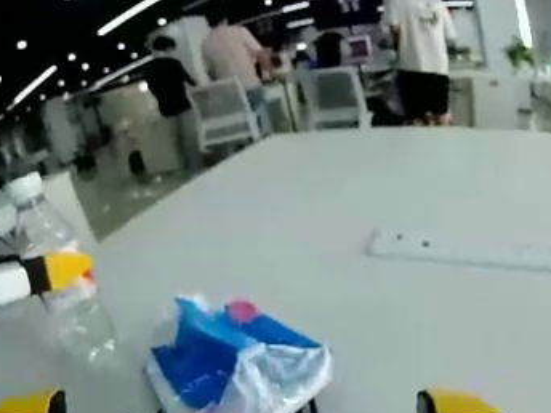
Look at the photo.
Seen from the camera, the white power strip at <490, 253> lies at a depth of 29.7 centimetres.
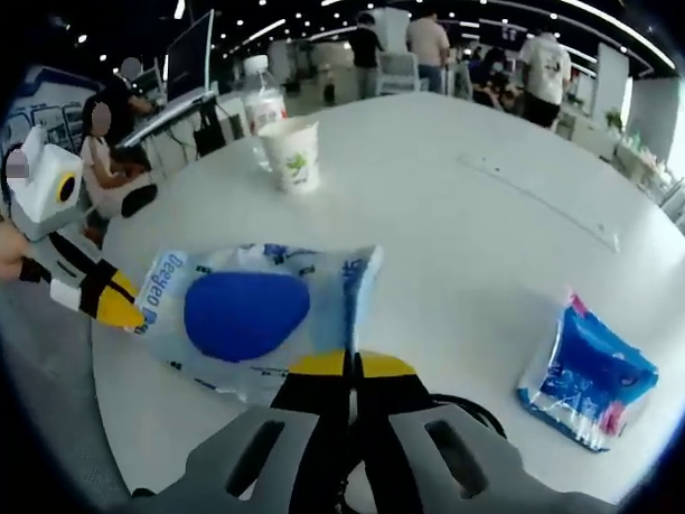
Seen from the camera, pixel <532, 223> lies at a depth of 20.6 centimetres.
